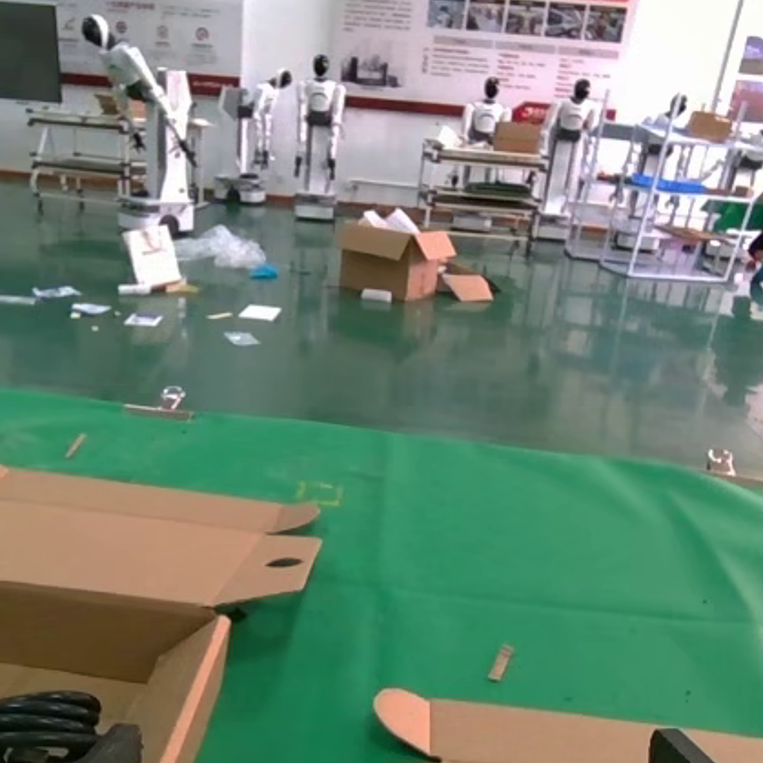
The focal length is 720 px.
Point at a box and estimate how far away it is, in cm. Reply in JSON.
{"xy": [388, 261], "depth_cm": 396.2}
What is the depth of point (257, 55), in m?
5.434
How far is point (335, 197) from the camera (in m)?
5.581
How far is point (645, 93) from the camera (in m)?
5.072
